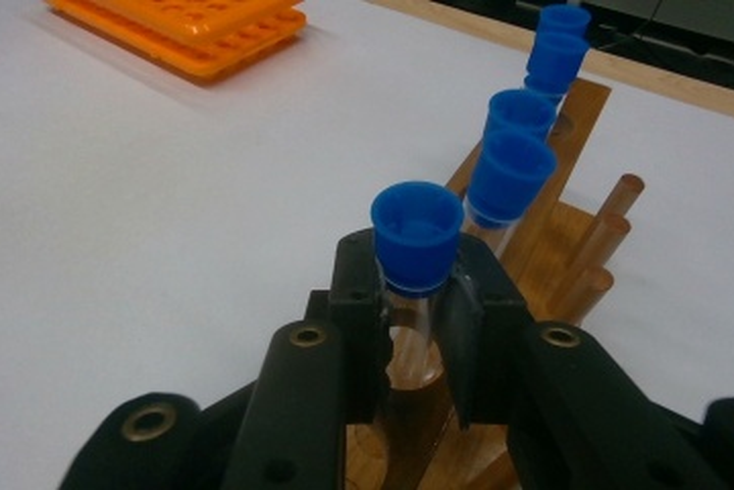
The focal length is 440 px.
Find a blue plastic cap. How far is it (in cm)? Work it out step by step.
Pixel: (518, 107)
Edge pixels: (489, 109), (556, 116)
Apparent size = sqrt((556 - 489)**2 + (116 - 109)**2) = 67 px
Actual size ~ 1.3 cm
Distance from the camera = focal length * actual size / apparent size = 440 * 1.3 / 67 = 8.5 cm
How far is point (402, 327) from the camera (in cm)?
8.9
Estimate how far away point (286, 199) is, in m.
0.265
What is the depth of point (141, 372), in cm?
19.0
